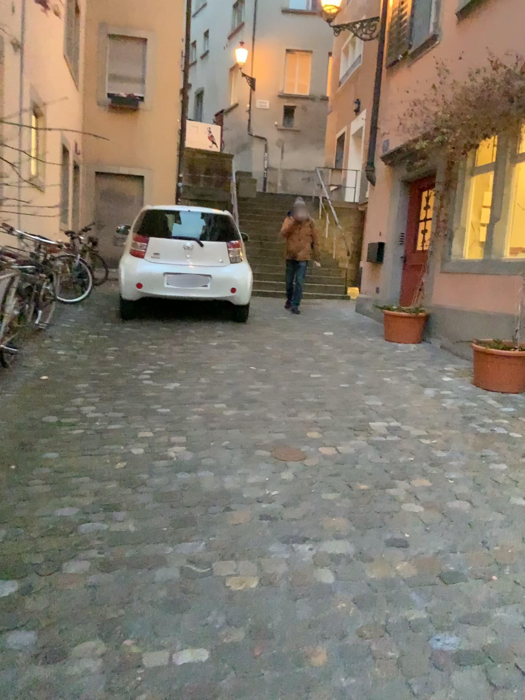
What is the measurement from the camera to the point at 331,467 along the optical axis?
311 cm

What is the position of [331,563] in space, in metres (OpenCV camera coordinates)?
(0.26, 0.84, 2.21)

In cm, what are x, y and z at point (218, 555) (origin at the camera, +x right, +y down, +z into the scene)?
(-16, 82, 223)

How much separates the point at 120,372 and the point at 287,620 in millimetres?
3200

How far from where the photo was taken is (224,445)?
3.35 m

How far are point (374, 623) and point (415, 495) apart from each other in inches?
40.2

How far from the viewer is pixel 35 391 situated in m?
4.13

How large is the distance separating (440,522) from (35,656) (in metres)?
1.69

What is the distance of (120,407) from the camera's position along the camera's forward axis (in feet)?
12.8

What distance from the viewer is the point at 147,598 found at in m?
1.96

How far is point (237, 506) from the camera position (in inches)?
104

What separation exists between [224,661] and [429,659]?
2.02ft

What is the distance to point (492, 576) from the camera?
2.17m

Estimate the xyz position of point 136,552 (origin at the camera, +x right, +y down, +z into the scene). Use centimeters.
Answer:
(-48, 81, 223)

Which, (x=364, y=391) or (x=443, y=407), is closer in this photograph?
(x=443, y=407)

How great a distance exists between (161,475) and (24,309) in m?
2.45

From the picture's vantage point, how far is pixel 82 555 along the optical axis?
220 centimetres

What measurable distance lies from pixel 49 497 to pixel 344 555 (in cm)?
135

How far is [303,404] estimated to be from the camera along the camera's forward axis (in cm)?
418
